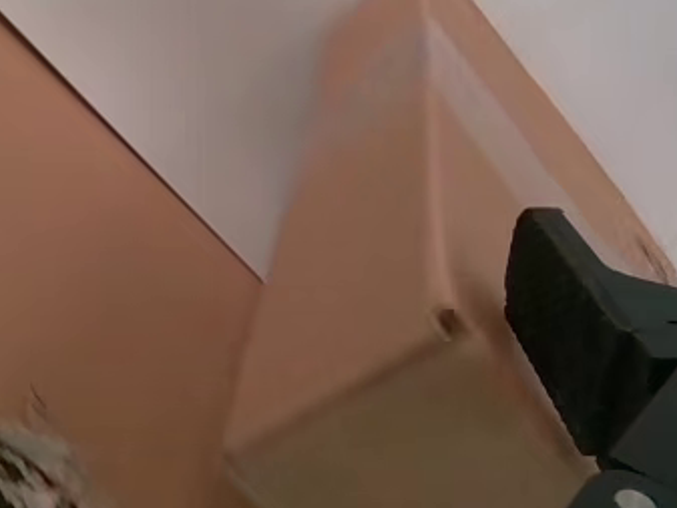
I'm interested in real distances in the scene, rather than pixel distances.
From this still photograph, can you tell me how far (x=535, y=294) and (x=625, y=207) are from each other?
19.8 cm

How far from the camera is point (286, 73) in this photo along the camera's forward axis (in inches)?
13.01

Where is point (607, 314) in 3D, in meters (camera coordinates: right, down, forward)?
(0.037, 0.008, 0.132)

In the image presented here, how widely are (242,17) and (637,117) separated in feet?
0.481

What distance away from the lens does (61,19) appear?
31.9 centimetres

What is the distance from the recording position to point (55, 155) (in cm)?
31.4

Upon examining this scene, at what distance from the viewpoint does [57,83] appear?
0.340 metres

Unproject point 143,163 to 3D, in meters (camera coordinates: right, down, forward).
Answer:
(-0.083, -0.038, 0.363)

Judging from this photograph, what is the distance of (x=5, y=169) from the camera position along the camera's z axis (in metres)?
0.288

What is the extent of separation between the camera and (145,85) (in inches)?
13.18

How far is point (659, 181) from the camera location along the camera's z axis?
0.348 metres

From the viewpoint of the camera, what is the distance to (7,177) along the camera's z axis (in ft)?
0.936

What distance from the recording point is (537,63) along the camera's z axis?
0.322m

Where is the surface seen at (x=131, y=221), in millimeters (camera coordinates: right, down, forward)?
(-81, -12, 333)
